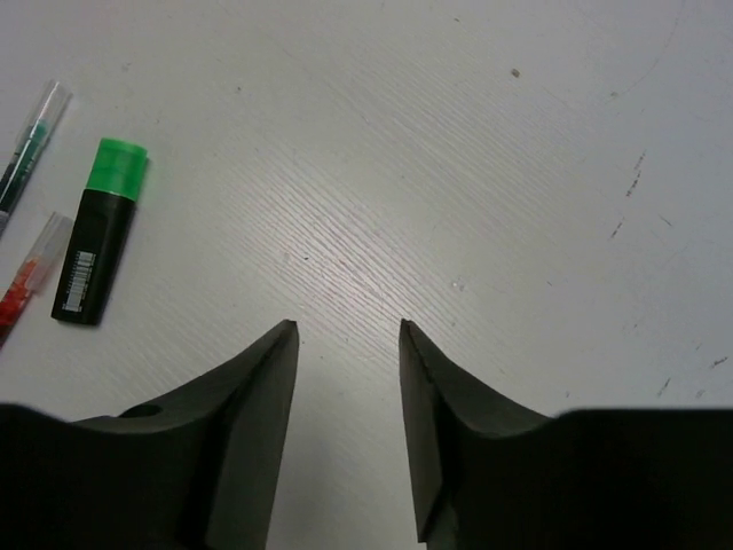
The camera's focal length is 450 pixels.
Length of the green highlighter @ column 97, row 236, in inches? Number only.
4.1
